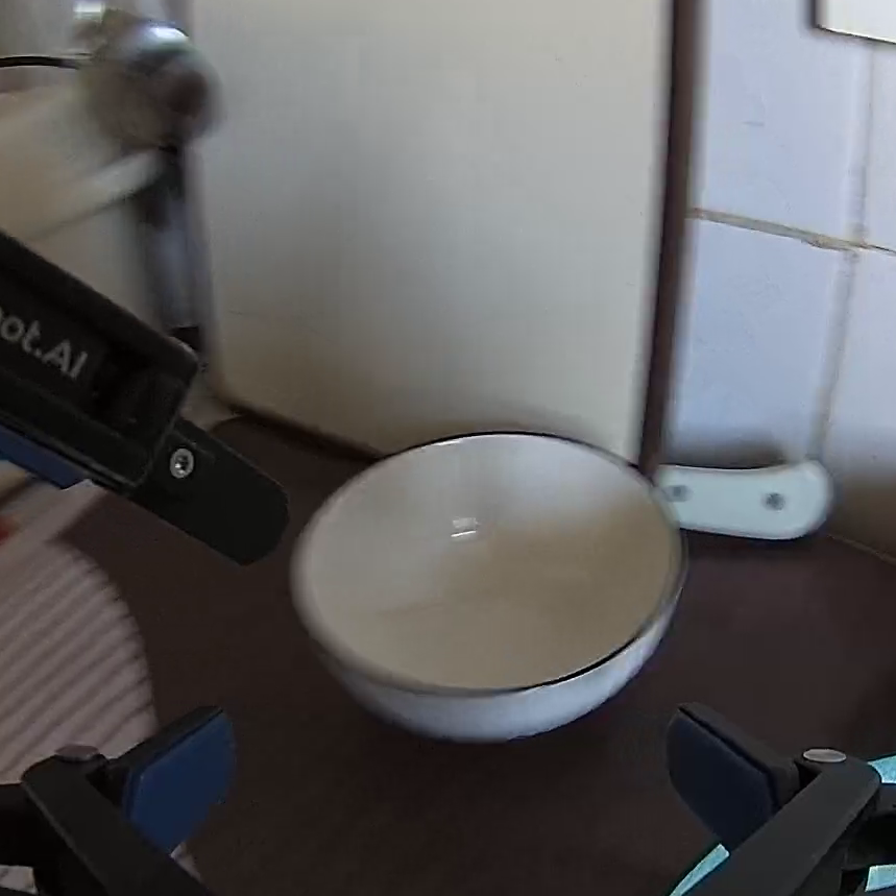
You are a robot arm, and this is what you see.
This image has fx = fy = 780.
How wide is the bowl near (490, 584), for grasping purposes? A rough figure will do. Say it as you would aloud.
Answer: eleven centimetres
How far into the scene is the bowl near (490, 584), counting from the camera? A rough figure will do. Say it as you would aloud.
Answer: twenty-seven centimetres
Find the distance between the white cutting board and the camera. A rough figure will do. Say it as you would aloud.
Answer: twenty-four centimetres
